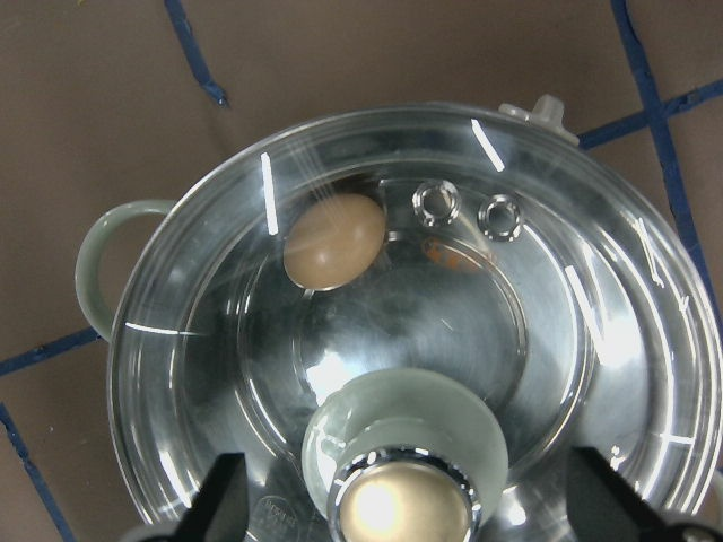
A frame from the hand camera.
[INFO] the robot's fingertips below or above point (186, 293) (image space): Below.
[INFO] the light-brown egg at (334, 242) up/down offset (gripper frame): 64 millimetres up.
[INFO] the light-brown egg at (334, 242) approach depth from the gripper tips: 106 millimetres.
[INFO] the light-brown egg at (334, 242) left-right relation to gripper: Left.
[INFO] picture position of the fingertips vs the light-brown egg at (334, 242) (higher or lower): Lower.
